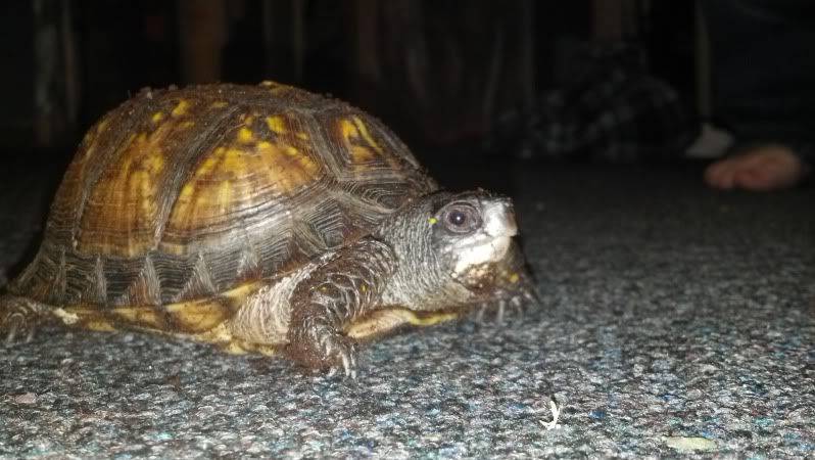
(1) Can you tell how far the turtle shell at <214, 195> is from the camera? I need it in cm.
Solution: 35.4 centimetres
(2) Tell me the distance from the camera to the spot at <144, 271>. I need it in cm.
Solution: 35.2 centimetres
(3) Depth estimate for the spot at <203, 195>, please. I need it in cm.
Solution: 35.5 centimetres
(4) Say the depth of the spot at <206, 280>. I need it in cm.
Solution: 34.4 centimetres
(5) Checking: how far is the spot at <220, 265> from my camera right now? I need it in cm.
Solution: 34.4 centimetres
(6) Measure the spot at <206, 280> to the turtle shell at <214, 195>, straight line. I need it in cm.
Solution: 2.7 centimetres
